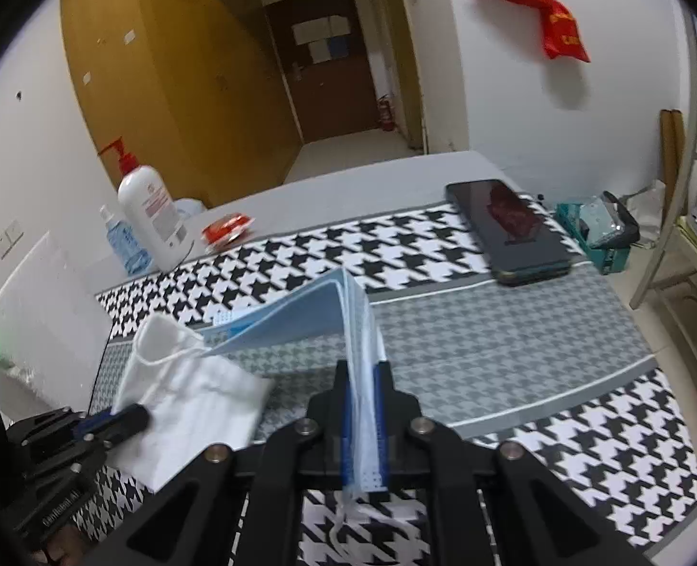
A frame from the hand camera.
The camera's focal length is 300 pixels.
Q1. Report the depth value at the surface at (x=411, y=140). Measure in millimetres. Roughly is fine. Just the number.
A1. 2479

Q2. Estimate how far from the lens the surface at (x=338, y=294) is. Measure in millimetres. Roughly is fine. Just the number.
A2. 123

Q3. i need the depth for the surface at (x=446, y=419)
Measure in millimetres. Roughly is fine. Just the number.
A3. 147

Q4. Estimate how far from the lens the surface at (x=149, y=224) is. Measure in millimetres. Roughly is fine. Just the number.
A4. 307

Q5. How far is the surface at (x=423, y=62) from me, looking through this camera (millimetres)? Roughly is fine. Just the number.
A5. 1300

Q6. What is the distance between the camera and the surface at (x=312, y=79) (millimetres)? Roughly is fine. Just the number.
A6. 2939

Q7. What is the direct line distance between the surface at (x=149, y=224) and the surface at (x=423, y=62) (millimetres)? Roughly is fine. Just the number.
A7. 1699

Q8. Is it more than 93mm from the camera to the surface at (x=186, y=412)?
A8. Yes.

